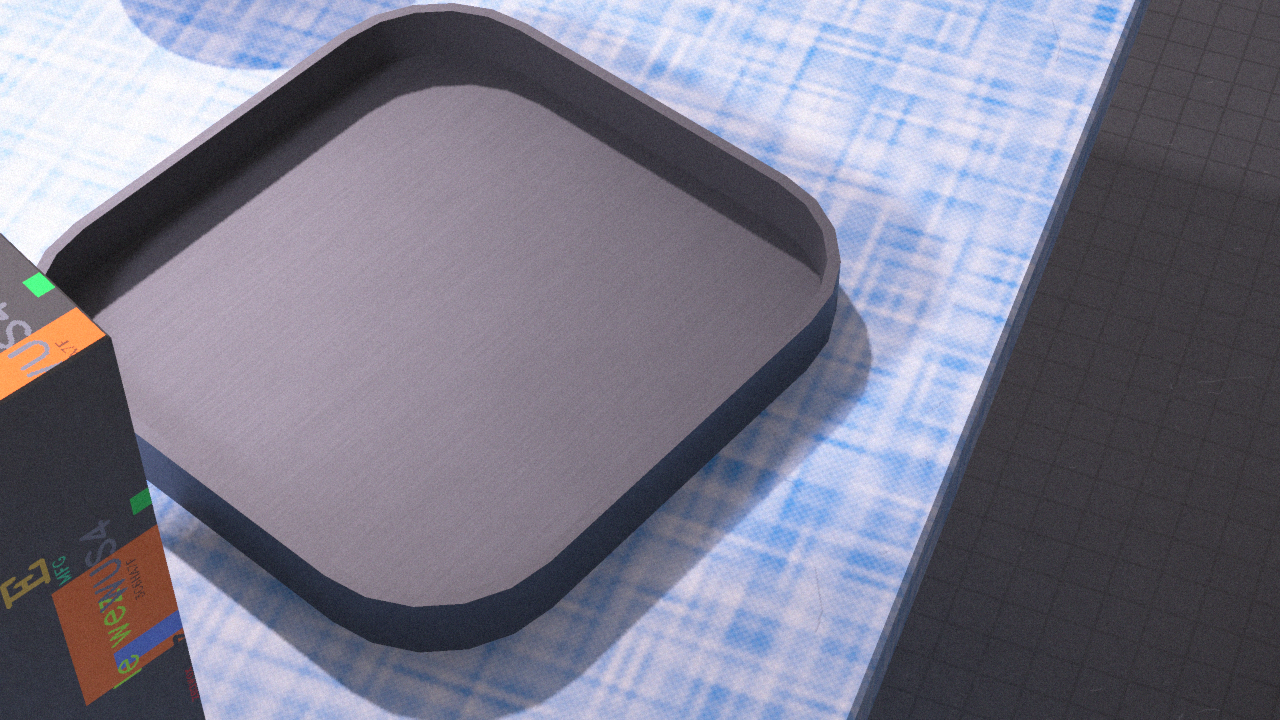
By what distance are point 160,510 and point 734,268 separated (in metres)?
0.210

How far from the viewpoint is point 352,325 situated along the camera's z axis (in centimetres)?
81.4

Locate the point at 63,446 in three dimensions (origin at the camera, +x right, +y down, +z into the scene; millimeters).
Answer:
(-132, 20, 555)

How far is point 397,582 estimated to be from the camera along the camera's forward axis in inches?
29.33

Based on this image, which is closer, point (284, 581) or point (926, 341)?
point (284, 581)

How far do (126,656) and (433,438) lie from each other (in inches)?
7.14

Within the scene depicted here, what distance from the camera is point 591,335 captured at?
81.1 centimetres

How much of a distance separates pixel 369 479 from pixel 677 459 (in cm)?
9.8

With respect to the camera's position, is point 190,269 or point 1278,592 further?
point 1278,592

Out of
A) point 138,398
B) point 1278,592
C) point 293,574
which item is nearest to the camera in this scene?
point 293,574

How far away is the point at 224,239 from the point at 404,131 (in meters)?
0.080

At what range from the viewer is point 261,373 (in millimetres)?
800

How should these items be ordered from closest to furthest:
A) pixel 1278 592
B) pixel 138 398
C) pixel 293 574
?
pixel 293 574 → pixel 138 398 → pixel 1278 592

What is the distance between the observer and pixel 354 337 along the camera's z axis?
2.658ft

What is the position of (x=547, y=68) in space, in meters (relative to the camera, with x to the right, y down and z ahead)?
(-0.034, -0.106, 0.882)

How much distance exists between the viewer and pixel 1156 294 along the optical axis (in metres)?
1.645

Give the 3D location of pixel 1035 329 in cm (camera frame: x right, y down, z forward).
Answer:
(26.4, -2.0, 162.4)

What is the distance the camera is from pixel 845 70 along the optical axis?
90.1 cm

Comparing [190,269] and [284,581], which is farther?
[190,269]

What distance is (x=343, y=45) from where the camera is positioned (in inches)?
34.47

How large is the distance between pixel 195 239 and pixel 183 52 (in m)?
0.101

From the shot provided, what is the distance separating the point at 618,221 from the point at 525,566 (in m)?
0.166

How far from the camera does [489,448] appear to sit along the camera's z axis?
0.779 meters
